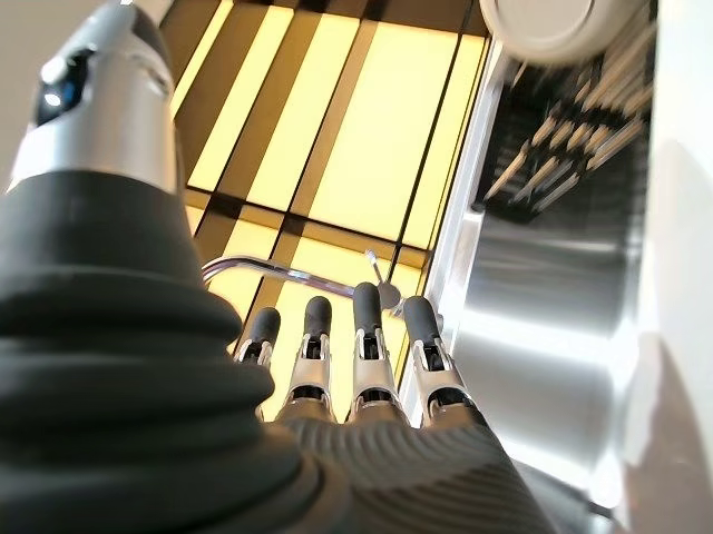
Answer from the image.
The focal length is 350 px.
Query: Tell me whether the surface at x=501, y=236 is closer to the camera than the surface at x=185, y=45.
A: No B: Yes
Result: B: Yes
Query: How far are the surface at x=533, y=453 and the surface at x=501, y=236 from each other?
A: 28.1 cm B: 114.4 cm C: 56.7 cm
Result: A: 28.1 cm
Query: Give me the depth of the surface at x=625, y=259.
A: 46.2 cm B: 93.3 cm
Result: A: 46.2 cm
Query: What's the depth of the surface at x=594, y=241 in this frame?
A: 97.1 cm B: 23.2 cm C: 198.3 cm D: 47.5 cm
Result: D: 47.5 cm
